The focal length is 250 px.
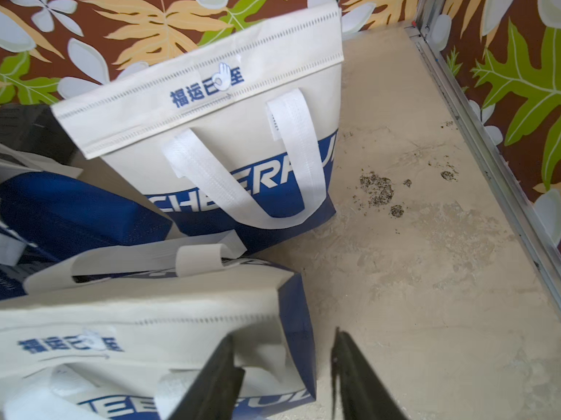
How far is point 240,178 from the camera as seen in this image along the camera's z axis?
0.224 m

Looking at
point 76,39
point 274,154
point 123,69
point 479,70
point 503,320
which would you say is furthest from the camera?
point 123,69

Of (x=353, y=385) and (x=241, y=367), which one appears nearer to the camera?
(x=353, y=385)

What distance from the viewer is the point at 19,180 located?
23.1cm

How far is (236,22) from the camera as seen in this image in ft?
1.647

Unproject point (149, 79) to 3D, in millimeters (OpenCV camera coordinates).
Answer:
(-84, -79, 159)

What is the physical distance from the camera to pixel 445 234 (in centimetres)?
33.9

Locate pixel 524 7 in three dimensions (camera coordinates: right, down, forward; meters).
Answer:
(0.341, -0.265, 0.336)

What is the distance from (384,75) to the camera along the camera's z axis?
464mm

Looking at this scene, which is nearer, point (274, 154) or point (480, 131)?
point (274, 154)

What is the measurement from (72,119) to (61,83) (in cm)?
58.5

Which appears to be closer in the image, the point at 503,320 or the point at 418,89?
the point at 503,320

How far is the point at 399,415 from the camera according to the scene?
0.061m

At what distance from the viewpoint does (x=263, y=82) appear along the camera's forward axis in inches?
6.96

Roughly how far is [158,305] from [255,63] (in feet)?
0.504

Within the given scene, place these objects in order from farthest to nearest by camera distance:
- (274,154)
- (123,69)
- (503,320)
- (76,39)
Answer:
(123,69) → (76,39) → (503,320) → (274,154)

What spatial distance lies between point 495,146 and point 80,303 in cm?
58.3

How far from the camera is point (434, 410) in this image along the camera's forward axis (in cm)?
27.2

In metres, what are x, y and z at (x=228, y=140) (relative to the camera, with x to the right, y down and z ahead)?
(-0.041, -0.052, 0.197)

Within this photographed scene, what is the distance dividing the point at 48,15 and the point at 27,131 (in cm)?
20.3

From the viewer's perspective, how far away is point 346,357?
0.082 metres

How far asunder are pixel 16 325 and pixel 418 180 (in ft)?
1.411

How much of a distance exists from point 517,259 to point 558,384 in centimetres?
12.8
